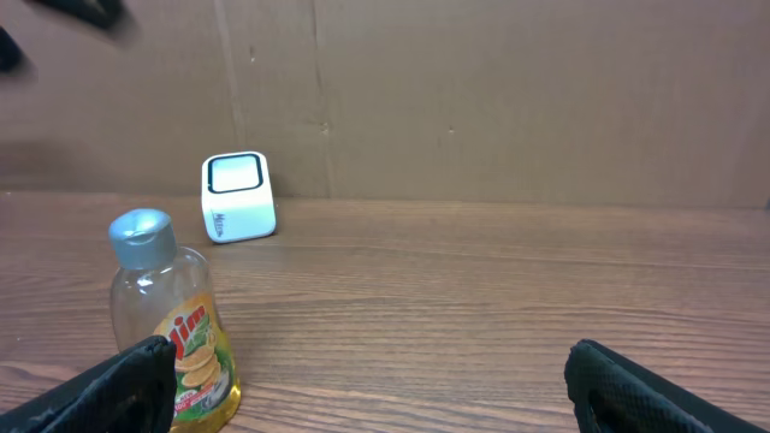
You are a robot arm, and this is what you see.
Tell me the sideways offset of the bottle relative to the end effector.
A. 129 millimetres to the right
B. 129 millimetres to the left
B
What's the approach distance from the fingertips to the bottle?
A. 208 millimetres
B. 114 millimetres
B
